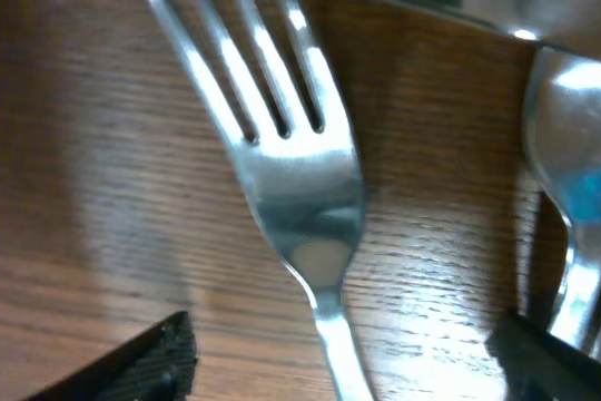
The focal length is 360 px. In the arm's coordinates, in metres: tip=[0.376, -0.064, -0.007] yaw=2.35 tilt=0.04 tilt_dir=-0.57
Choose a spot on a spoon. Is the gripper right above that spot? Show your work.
Spoon: at (595, 110)
Where the gripper would land: (343, 324)
Error right in the image ≈ 0.048 m
Error up in the image ≈ 0.058 m
Image right, in the arm's axes = (cos(yaw), sin(yaw)) = (cos(2.35), sin(2.35)) = (-0.703, 0.711)
Image up, in the arm's axes = (-sin(yaw), cos(yaw)) = (-0.711, -0.703)
Move = error right × image right + error up × image up = 0.048 × (-0.703, 0.711) + 0.058 × (-0.711, -0.703) = (-0.075, -0.007) m
New position = tip + move = (0.376, -0.064) + (-0.075, -0.007) = (0.301, -0.071) m
Distance to move = √((-0.075)² + (-0.007)²) = 0.075 m
Lined up (within 0.02 m)? 0.075 ≥ 0.02, so no
